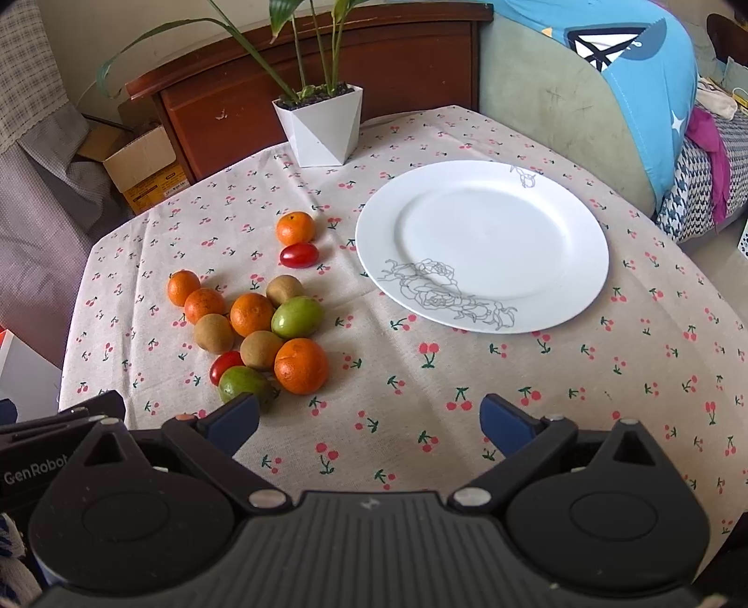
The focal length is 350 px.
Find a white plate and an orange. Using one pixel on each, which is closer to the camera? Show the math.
White plate: at (476, 245), depth: about 26.0 cm
Orange: at (302, 370), depth: about 19.3 cm
Comparison: 19.3 < 26.0
Closer to the camera: orange
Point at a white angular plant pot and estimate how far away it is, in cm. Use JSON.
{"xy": [323, 129], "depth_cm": 33.6}
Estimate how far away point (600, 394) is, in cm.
17.9
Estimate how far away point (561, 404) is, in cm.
18.1
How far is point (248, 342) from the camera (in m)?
0.21
